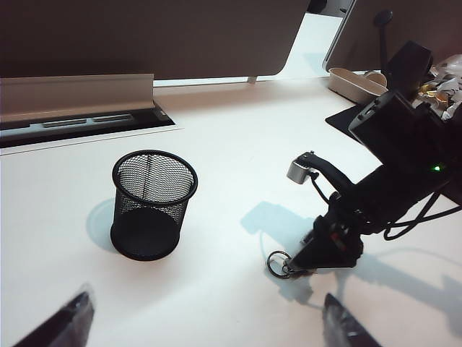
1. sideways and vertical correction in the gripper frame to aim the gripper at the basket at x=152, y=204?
0.077 metres to the left / 0.104 metres down
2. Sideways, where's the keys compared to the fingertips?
0.063 metres to the right
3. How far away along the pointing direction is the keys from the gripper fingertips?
Roughly 0.258 metres
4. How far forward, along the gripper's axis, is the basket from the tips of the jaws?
Roughly 0.205 metres
